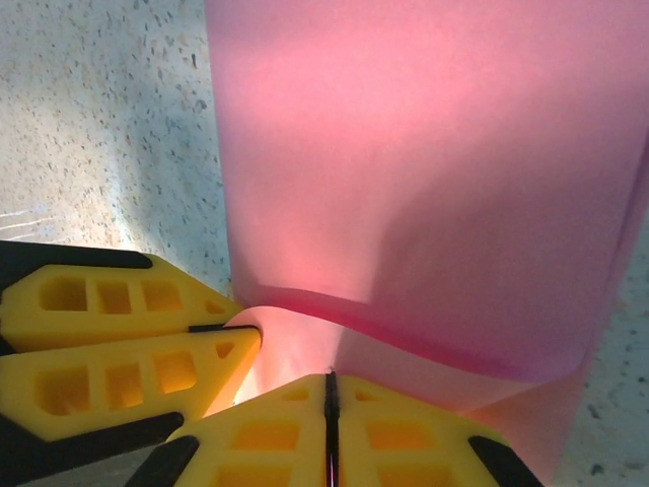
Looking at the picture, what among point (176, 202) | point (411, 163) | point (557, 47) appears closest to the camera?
point (557, 47)

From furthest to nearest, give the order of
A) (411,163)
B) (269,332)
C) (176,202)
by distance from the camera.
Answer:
(176,202) → (269,332) → (411,163)

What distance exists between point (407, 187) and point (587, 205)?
0.03 m

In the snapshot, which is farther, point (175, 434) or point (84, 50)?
point (84, 50)

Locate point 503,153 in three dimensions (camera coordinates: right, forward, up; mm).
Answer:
(29, 63, 15)

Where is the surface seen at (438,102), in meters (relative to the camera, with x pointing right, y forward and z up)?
(0.019, 0.068, 0.025)

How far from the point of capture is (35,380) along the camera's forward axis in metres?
0.08

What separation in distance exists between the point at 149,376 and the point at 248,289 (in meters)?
0.04

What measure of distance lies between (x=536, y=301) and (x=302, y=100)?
6.2cm

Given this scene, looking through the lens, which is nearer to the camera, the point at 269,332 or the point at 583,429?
the point at 583,429

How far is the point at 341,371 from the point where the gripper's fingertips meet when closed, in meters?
0.01

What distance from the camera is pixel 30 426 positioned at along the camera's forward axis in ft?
0.24

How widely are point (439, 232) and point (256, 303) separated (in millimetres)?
66

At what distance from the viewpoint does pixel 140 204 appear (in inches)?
6.28

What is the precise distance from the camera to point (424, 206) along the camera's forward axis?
7.6 centimetres

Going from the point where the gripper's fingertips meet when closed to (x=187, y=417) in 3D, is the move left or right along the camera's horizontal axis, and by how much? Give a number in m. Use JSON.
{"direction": "left", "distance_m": 0.033}

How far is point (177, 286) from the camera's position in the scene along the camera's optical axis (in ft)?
0.37

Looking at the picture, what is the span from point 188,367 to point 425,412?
6.1cm

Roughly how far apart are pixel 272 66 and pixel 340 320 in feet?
0.20

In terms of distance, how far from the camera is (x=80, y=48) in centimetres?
15.7

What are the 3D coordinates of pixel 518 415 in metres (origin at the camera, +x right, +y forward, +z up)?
(0.036, 0.074, -0.032)

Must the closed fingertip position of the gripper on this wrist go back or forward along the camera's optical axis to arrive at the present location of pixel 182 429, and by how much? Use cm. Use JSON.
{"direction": "back", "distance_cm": 2.7}

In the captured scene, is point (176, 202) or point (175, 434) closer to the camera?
point (175, 434)

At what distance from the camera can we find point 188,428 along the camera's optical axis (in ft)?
0.21

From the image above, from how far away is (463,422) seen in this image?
67 millimetres

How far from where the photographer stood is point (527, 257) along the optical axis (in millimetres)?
65

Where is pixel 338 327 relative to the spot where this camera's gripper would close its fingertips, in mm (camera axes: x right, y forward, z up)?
(2, 6, 15)
